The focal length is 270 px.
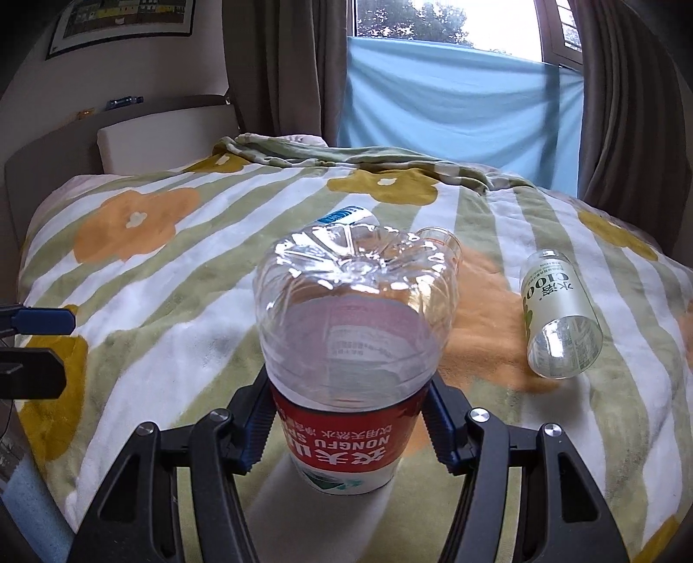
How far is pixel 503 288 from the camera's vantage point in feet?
0.82

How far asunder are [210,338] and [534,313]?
0.25 meters

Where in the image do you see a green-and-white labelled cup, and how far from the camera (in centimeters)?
[558, 316], 13.2 centimeters

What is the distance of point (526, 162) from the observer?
2.735 ft

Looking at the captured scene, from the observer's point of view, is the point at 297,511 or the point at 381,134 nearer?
the point at 297,511

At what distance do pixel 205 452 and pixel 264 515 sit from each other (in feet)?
0.26

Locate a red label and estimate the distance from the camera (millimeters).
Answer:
(346, 440), 80 millimeters

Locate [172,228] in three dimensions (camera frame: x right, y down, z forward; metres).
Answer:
(-0.329, -0.129, 0.414)

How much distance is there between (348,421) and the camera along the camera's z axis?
0.07 meters

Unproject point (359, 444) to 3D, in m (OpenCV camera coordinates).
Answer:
(0.004, 0.051, 0.082)

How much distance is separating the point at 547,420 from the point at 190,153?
122.2cm

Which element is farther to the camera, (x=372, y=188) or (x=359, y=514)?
(x=372, y=188)

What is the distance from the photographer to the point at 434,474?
0.12 metres

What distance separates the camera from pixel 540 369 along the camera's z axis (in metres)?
0.15

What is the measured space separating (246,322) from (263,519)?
156mm

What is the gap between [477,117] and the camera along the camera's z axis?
0.81 m

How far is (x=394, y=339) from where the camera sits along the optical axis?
6.5cm

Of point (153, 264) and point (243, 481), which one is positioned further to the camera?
point (153, 264)

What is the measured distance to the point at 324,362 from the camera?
0.07 meters
